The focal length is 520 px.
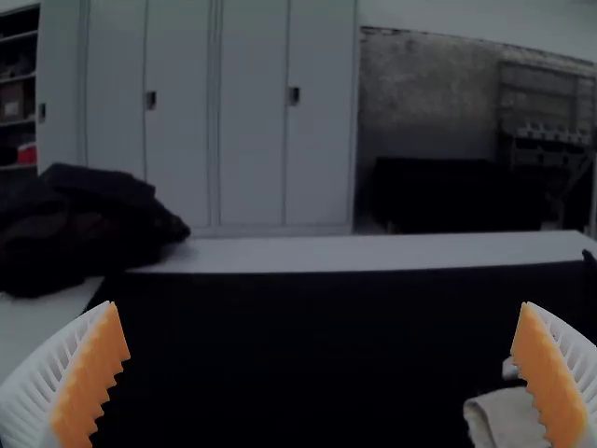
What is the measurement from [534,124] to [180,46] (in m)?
2.858

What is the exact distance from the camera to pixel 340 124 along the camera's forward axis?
3.446 meters

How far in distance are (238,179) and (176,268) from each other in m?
2.603

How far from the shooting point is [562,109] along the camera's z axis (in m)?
4.027

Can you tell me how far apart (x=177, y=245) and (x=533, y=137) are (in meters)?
3.558

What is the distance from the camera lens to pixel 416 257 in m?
1.029

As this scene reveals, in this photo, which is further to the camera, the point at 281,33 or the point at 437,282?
the point at 281,33

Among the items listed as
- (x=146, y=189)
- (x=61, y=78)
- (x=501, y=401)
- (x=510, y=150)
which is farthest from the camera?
(x=510, y=150)

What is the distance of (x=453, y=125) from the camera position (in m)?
4.026

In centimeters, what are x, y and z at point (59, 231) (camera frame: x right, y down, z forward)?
(-44.6, -0.4, 75.4)

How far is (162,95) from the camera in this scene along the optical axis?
3.273m

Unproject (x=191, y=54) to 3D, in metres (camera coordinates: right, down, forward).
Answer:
(-0.912, -1.217, 3.214)

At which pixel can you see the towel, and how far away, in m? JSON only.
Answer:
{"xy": [508, 419], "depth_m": 0.473}

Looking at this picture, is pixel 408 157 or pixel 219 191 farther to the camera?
pixel 408 157

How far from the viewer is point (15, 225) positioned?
0.744 meters

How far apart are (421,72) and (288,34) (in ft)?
3.922

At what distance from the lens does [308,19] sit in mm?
3224

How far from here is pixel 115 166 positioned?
11.052 feet
